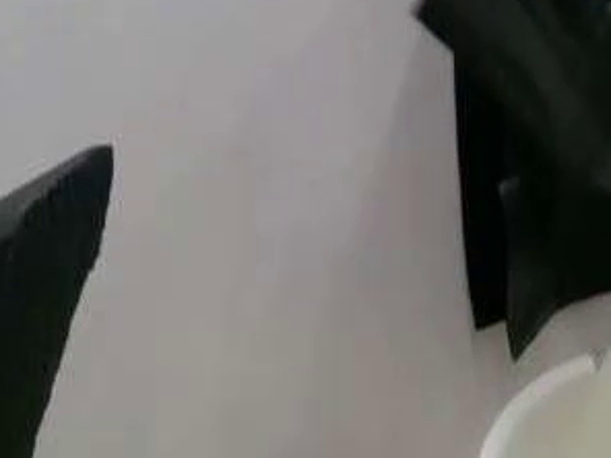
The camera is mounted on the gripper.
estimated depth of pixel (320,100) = 540 millimeters
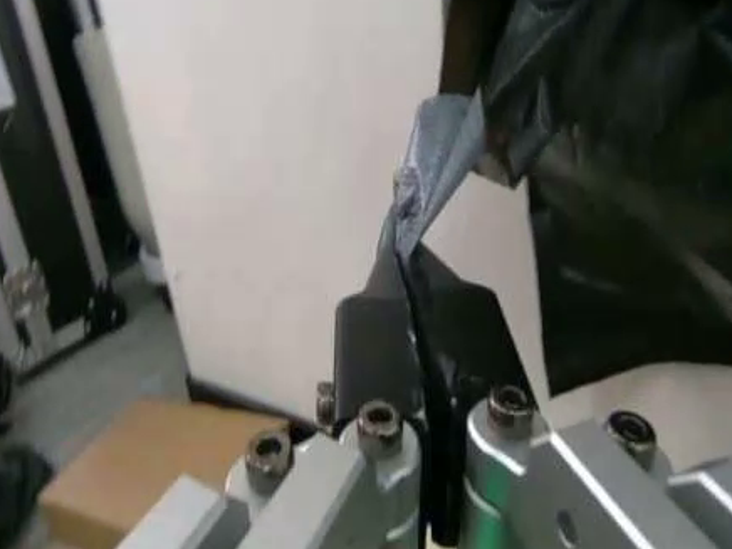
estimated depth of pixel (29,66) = 1082 millimeters
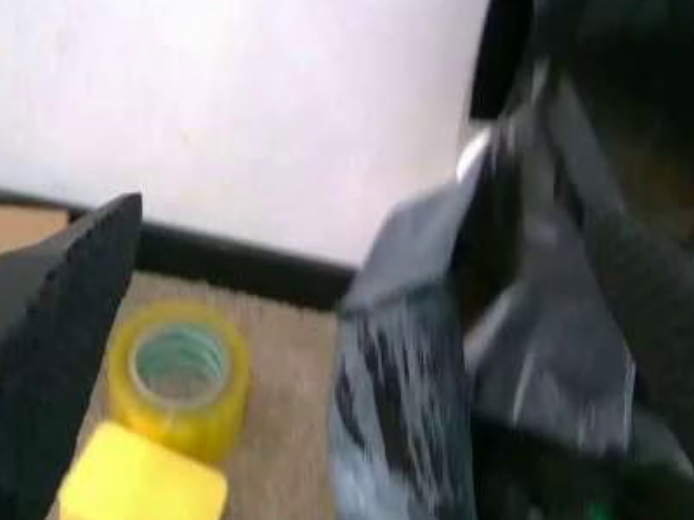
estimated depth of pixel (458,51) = 528 millimeters
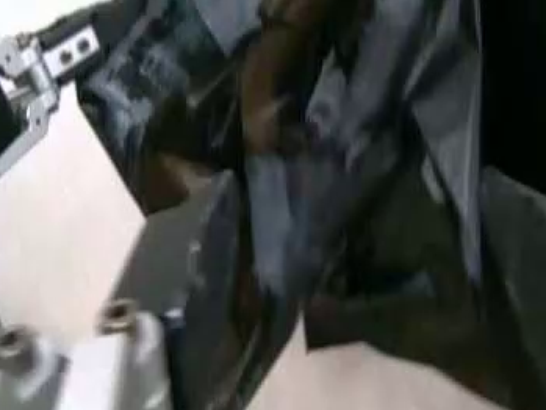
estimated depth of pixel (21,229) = 805 millimeters
